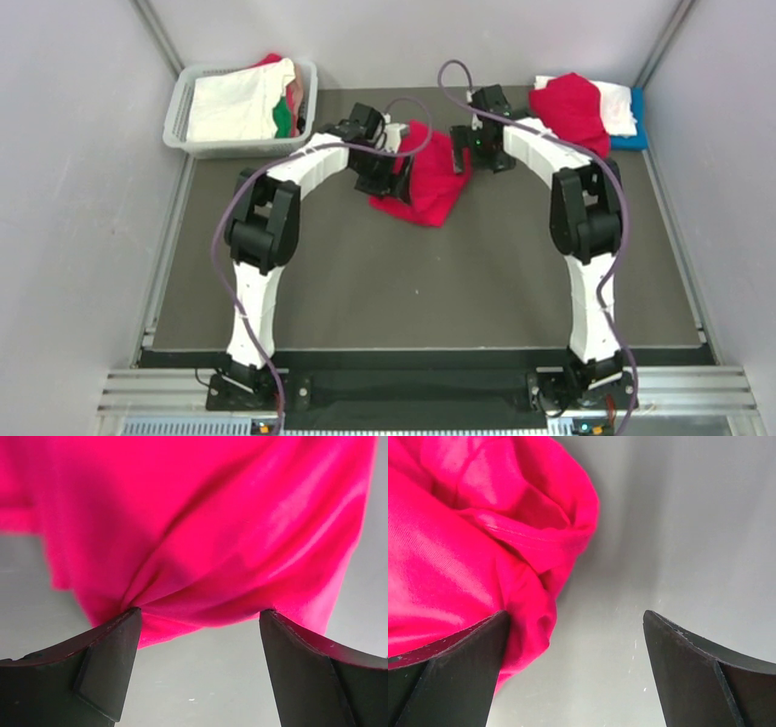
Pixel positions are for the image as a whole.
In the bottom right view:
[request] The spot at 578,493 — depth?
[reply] 13.6 cm
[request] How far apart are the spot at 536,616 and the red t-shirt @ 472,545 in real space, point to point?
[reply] 5.2 cm
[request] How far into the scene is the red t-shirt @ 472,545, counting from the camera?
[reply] 12.8 cm
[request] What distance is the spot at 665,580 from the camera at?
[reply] 16.0 cm
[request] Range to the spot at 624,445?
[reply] 13.1 cm
